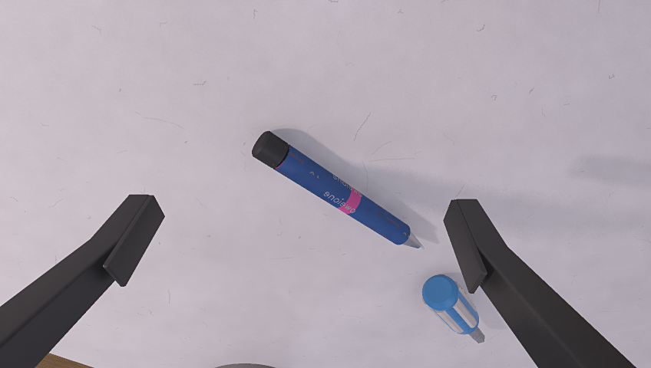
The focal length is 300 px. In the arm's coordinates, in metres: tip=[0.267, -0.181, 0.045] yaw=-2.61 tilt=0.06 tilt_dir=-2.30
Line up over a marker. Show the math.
Marker: pixel (331, 188)
Where the gripper would land: (304, 145)
Gap right in the picture ≈ 0.012 m
Gap up in the picture ≈ -0.017 m
Picture right, in the arm's axes = (cos(yaw), sin(yaw)) = (cos(-2.61), sin(-2.61)) = (-0.862, -0.507)
Picture up, in the arm's axes = (-sin(yaw), cos(yaw)) = (0.507, -0.862)
Move = gap right × picture right + gap up × picture up = 0.012 × (-0.862, -0.507) + (-0.017) × (0.507, -0.862) = (-0.019, 0.009) m
Goal = tip + move = (0.267, -0.181) + (-0.019, 0.009) = (0.248, -0.172) m
Distance to move = √((-0.019)² + 0.009²) = 0.021 m
Lined up already (within 0.02 m)? 0.021 ≥ 0.02, so no
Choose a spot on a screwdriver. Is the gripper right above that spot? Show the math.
Screwdriver: pixel (452, 306)
Where the gripper would land: (304, 145)
Gap right in the picture ≈ 0.089 m
Gap up in the picture ≈ -0.109 m
Picture right, in the arm's axes = (cos(yaw), sin(yaw)) = (cos(-2.61), sin(-2.61)) = (-0.862, -0.507)
Picture up, in the arm's axes = (-sin(yaw), cos(yaw)) = (0.507, -0.862)
Move = gap right × picture right + gap up × picture up = 0.089 × (-0.862, -0.507) + (-0.109) × (0.507, -0.862) = (-0.132, 0.049) m
Goal = tip + move = (0.267, -0.181) + (-0.132, 0.049) = (0.135, -0.132) m
Distance to move = √((-0.132)² + 0.049²) = 0.141 m
Lined up (within 0.02 m)? 0.141 ≥ 0.02, so no
